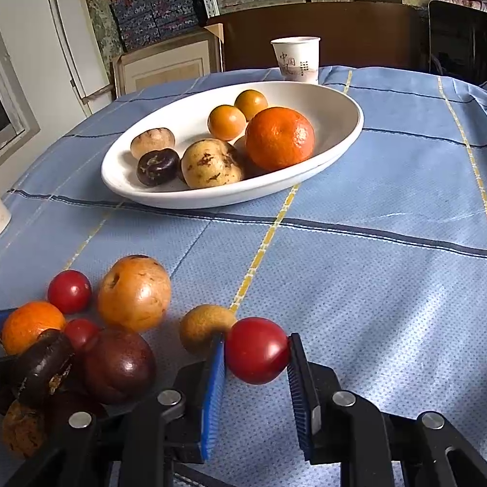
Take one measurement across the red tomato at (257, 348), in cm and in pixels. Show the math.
Actual size ≈ 2.8 cm
Opposite edges: (257, 317), (257, 385)
Size in pixels = 385 − 317 = 68 px
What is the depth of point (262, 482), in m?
0.10
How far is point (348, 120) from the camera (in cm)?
24.1
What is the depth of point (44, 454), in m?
0.05
